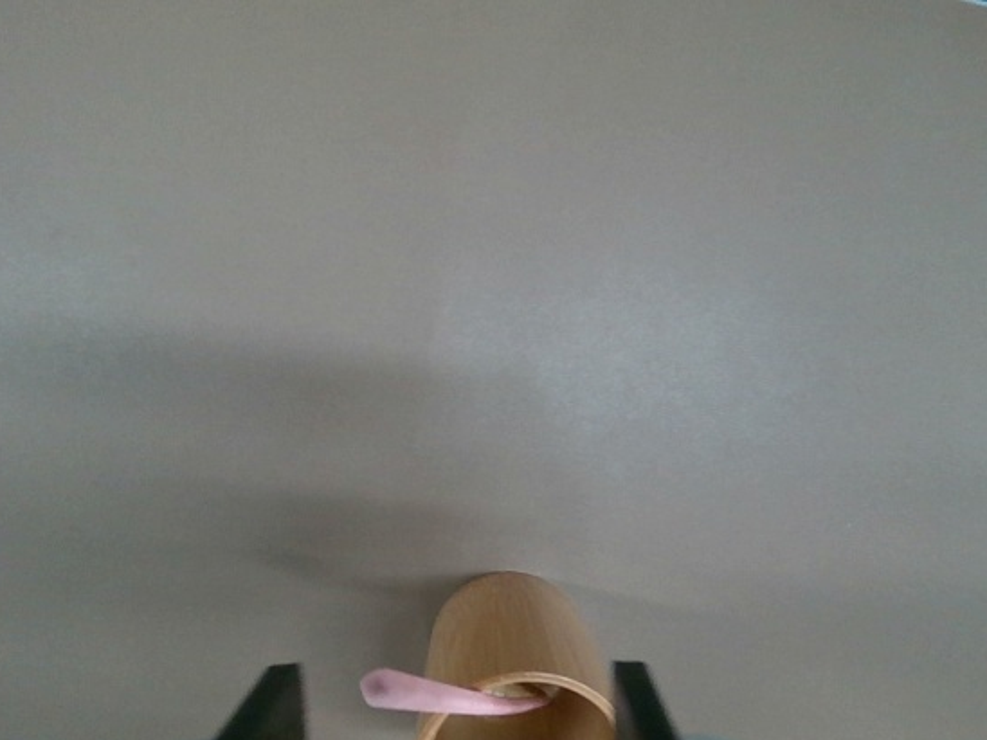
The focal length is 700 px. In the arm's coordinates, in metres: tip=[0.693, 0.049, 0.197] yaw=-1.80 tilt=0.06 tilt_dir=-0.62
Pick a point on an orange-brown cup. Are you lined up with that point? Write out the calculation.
Orange-brown cup: pixel (499, 622)
Spot straight below the gripper: (470, 528)
Gap right in the picture ~ 0.012 m
Gap up in the picture ~ -0.027 m
Picture right, in the arm's axes = (cos(yaw), sin(yaw)) = (cos(-1.80), sin(-1.80)) = (-0.227, -0.974)
Picture up, in the arm's axes = (-sin(yaw), cos(yaw)) = (0.974, -0.227)
Move = gap right * picture right + gap up * picture up = 0.012 * (-0.227, -0.974) + (-0.027) * (0.974, -0.227) = (-0.029, -0.006) m
Target = tip + move = (0.693, 0.049) + (-0.029, -0.006) = (0.664, 0.043) m
Length of the move = sqrt((-0.029)**2 + (-0.006)**2) = 0.030 m
Lined up (within 0.02 m)? 0.030 >= 0.02, so no
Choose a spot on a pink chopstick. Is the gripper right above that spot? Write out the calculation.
Pink chopstick: pixel (436, 692)
Spot straight below the gripper: (470, 528)
Gap right in the picture ~ -0.010 m
Gap up in the picture ~ -0.025 m
Picture right, in the arm's axes = (cos(yaw), sin(yaw)) = (cos(-1.80), sin(-1.80)) = (-0.227, -0.974)
Picture up, in the arm's axes = (-sin(yaw), cos(yaw)) = (0.974, -0.227)
Move = gap right * picture right + gap up * picture up = -0.010 * (-0.227, -0.974) + (-0.025) * (0.974, -0.227) = (-0.022, 0.015) m
Target = tip + move = (0.693, 0.049) + (-0.022, 0.015) = (0.671, 0.064) m
Length of the move = sqrt((-0.022)**2 + 0.015**2) = 0.027 m
Lined up (within 0.02 m)? 0.027 >= 0.02, so no
